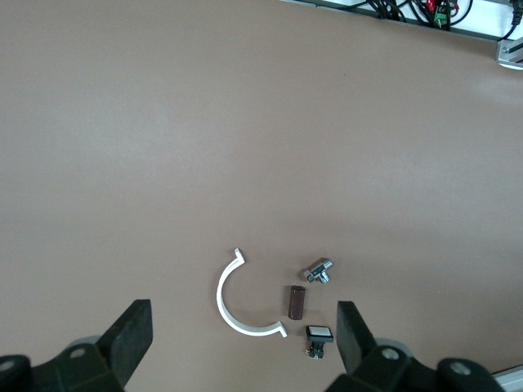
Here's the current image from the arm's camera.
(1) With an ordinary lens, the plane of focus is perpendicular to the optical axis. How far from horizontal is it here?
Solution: About 5°
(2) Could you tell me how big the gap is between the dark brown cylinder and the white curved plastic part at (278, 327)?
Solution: About 2 cm
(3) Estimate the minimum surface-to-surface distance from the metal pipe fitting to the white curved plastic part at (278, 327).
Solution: About 9 cm
